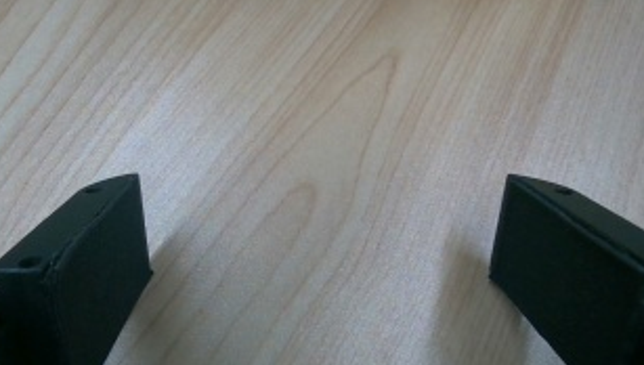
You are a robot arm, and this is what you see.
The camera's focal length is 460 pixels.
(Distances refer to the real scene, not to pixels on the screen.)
Question: Estimate the distance that separates the spot at pixel column 338, row 63 and the spot at pixel column 170, row 319. Answer in a sentence.
Answer: Measured point to point, the spot at pixel column 338, row 63 and the spot at pixel column 170, row 319 are 81 millimetres apart.

Question: Report the depth value at the spot at pixel column 485, row 353. Answer in a sentence.
Answer: The distance from the camera to the spot at pixel column 485, row 353 comes out to 95 millimetres.

Question: Camera-wise, the spot at pixel column 215, row 317 or the spot at pixel column 449, row 87, which is closer? Answer in a sentence.
Answer: Out of the spot at pixel column 215, row 317 and the spot at pixel column 449, row 87, closest to the camera is the spot at pixel column 215, row 317.

Question: Of the spot at pixel column 338, row 63 and the spot at pixel column 122, row 342, which has the smaller depth? Answer in a sentence.
Answer: In the depth comparison of the spot at pixel column 338, row 63 and the spot at pixel column 122, row 342, the closer one is the spot at pixel column 122, row 342.

Question: How far from the spot at pixel column 122, row 342 is the spot at pixel column 305, row 334? Answer in a sentence.
Answer: As the crow flies, the spot at pixel column 305, row 334 to the spot at pixel column 122, row 342 is 38 millimetres.

Question: Less than 40 millimetres between the lens and the spot at pixel column 305, row 334? (Y/N)
Answer: N

